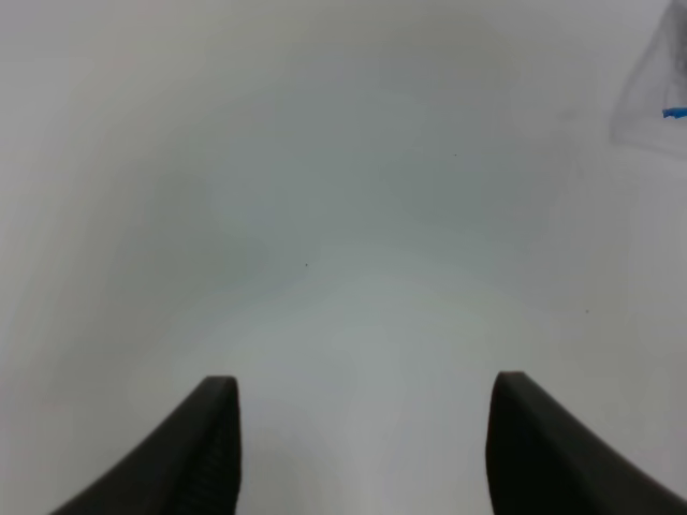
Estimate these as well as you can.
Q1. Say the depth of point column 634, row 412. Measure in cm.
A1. Its depth is about 39.5 cm.

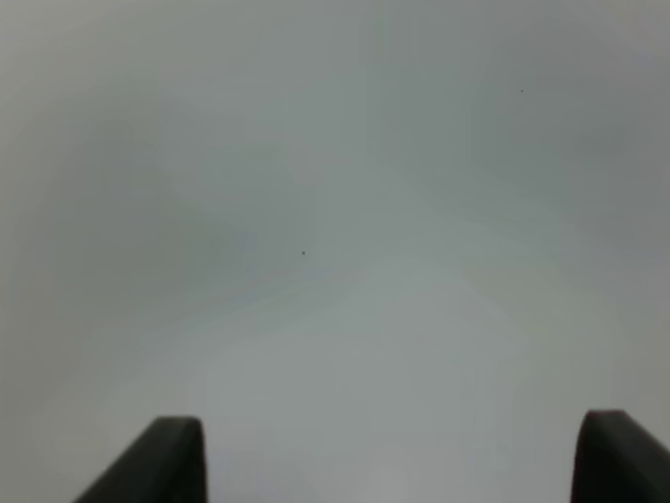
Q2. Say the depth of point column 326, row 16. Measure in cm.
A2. Its depth is about 52.5 cm.

